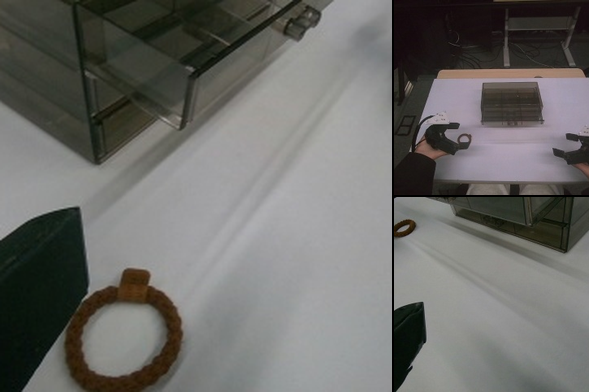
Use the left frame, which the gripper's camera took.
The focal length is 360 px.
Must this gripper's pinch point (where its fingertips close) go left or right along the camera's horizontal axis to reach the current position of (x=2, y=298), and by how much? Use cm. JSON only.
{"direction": "left", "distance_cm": 5.2}

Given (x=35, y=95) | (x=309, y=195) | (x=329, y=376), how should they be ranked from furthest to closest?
(x=309, y=195) → (x=35, y=95) → (x=329, y=376)

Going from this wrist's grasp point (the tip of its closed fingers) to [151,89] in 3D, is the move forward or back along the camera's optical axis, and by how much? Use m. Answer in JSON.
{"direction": "forward", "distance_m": 0.048}

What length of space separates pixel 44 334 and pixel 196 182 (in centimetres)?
17.4

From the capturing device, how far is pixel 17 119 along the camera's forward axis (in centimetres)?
25.0

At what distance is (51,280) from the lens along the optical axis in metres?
0.075

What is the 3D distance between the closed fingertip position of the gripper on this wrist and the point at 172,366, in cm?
10.3

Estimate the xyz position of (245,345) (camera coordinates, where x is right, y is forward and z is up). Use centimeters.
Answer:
(2.6, 18.3, -7.8)

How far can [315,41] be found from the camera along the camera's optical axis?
37.1 cm

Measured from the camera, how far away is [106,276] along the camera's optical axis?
7.73 inches

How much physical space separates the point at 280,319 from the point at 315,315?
2.2cm

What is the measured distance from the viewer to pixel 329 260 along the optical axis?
21.7cm

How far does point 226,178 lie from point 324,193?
7.2 cm

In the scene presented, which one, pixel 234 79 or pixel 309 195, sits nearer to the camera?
pixel 234 79

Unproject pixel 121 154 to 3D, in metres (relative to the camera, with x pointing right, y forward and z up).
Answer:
(-0.050, 0.246, 0.028)

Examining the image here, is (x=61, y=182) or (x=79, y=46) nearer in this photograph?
(x=79, y=46)

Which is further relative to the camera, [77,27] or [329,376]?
[329,376]

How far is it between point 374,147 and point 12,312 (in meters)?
0.293

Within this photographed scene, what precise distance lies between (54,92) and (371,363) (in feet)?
0.752

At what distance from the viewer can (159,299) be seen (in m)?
0.186

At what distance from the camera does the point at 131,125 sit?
0.790 feet

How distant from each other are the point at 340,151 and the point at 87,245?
0.202 metres

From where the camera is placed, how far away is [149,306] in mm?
189

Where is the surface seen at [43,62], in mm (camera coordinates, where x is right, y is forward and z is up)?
(-79, 192, 70)

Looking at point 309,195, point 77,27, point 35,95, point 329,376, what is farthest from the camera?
point 309,195

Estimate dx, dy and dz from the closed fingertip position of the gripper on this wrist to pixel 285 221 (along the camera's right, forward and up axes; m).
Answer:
(0.039, 0.118, -0.009)

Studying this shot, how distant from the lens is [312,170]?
0.854ft
